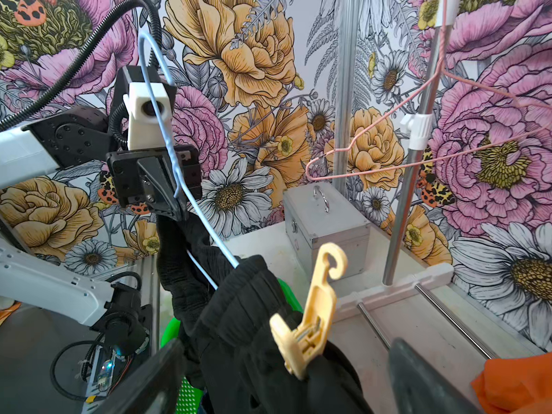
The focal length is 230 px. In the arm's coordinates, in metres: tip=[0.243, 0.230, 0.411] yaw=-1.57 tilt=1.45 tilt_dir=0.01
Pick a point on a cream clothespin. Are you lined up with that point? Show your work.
Cream clothespin: pixel (301, 344)
Spot straight below the gripper: (288, 368)
Offset right in the picture ≈ 0.006 m
Offset up in the picture ≈ 0.012 m
Picture right, in the arm's axes = (cos(yaw), sin(yaw)) = (cos(-1.57), sin(-1.57)) = (0.001, -1.000)
Picture up, in the arm's axes = (-sin(yaw), cos(yaw)) = (1.000, 0.001)
Move = offset right × picture right + offset up × picture up = 0.006 × (0.001, -1.000) + 0.012 × (1.000, 0.001) = (0.012, -0.006) m
New position = tip + move = (0.243, 0.230) + (0.012, -0.006) = (0.255, 0.224) m
Distance to move = √(0.012² + (-0.006)²) = 0.013 m
Lined up (within 0.02 m)? 0.013 < 0.02, so yes
